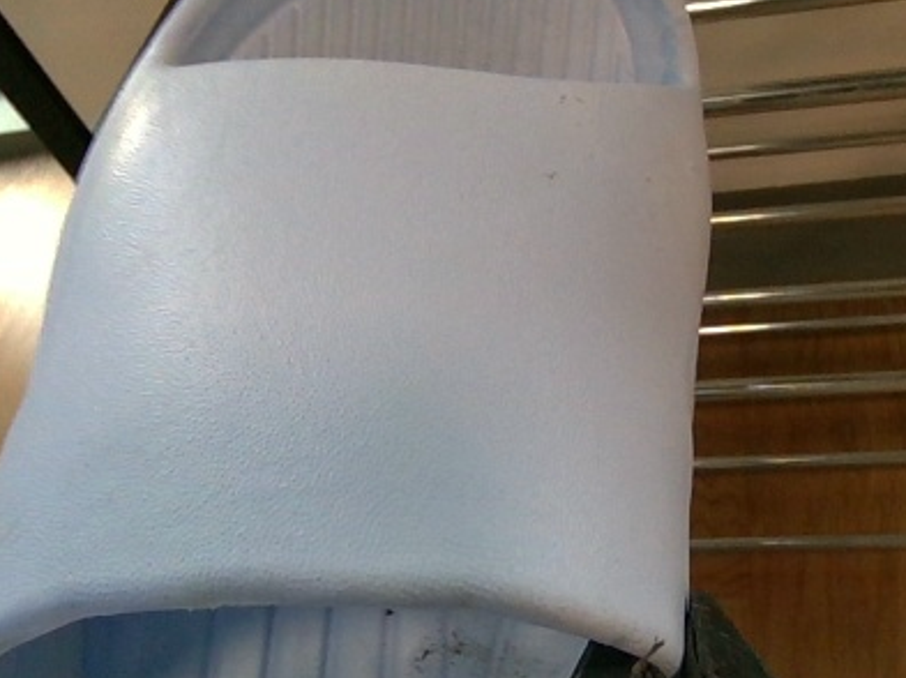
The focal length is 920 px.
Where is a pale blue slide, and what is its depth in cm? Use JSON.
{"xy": [383, 314], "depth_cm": 9.2}
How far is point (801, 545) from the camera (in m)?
0.590
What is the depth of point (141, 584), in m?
0.077
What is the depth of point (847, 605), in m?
0.570
